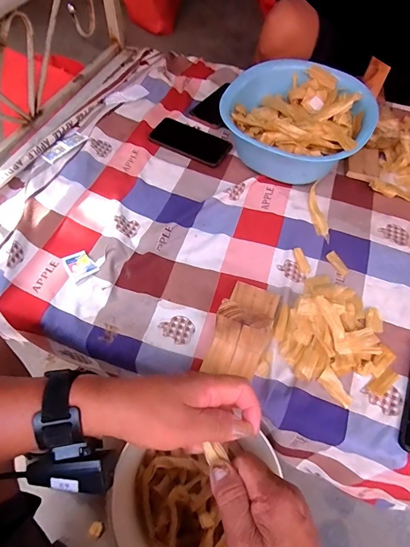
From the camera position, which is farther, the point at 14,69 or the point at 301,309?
the point at 14,69

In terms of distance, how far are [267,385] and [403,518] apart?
0.507m

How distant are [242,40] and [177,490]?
178.2cm

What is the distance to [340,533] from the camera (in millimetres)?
664

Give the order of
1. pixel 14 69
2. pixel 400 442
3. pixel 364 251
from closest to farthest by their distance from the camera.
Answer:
pixel 400 442 → pixel 364 251 → pixel 14 69

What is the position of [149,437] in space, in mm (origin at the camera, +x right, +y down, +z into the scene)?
(-45, 132, 273)

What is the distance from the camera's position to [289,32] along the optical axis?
2.858 ft

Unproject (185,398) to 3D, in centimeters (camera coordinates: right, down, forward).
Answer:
(-1.6, 10.3, 28.0)

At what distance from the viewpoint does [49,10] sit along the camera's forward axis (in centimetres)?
66.1

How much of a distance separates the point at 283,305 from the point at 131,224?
0.290 meters

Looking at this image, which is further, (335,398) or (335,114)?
(335,114)

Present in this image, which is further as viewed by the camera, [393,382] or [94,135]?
[94,135]

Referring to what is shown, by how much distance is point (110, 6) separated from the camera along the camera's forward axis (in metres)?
0.811

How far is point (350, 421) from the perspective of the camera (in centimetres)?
43.1

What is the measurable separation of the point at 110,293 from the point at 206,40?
1.566 metres

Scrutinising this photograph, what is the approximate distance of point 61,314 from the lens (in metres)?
0.498

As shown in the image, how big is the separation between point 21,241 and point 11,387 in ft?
1.119

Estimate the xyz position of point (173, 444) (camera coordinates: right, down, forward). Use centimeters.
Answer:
(-2.6, 13.9, 27.6)

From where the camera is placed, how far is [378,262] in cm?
56.2

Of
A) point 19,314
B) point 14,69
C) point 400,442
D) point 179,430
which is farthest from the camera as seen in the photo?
point 14,69

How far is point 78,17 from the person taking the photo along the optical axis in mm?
739

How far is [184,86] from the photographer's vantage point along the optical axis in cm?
80.1

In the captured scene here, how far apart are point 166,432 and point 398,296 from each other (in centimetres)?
42.5
